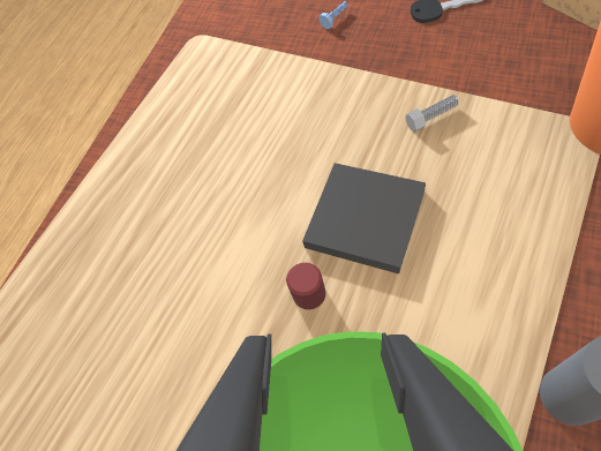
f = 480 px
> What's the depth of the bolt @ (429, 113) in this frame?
It's about 31.6 centimeters away.
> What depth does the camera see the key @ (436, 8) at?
Close to 37.4 centimeters.
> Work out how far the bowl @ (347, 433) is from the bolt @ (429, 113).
Roughly 20.3 centimeters in a straight line.
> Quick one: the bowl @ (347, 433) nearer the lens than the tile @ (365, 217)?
yes
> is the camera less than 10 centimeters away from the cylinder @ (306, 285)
no
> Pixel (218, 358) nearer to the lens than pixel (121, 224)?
yes
